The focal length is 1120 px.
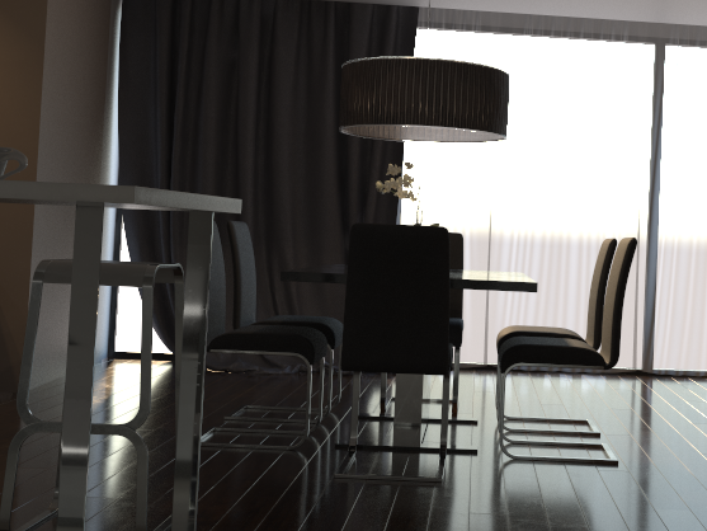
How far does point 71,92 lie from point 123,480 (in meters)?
3.28

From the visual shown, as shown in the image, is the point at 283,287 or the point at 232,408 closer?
the point at 232,408

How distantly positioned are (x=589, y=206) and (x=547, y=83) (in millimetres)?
953

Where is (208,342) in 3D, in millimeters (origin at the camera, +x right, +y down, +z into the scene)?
(-610, 324, 4940)

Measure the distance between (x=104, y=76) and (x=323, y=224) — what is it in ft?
5.68

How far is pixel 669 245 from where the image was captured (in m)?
7.99

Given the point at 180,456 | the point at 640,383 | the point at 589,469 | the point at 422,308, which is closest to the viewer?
the point at 180,456

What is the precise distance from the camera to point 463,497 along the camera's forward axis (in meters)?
4.03

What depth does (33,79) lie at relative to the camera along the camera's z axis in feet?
20.6

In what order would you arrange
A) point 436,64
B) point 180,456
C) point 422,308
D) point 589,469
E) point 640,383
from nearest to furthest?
1. point 180,456
2. point 422,308
3. point 589,469
4. point 436,64
5. point 640,383

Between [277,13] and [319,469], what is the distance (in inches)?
165

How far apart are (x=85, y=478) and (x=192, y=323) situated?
691mm

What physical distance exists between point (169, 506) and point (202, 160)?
4.22 meters

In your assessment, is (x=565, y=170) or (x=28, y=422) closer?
(x=28, y=422)

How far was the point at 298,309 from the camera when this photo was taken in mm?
7818

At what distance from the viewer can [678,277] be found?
26.3 ft

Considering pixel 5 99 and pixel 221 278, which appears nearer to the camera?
pixel 221 278

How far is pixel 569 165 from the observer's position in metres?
8.02

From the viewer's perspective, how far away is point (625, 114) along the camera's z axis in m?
7.94

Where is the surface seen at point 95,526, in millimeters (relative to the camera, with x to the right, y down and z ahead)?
(-767, 783, 3562)

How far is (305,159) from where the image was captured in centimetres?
788

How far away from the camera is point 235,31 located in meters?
7.86

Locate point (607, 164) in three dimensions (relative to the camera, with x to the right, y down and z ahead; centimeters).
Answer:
(185, -74, 801)
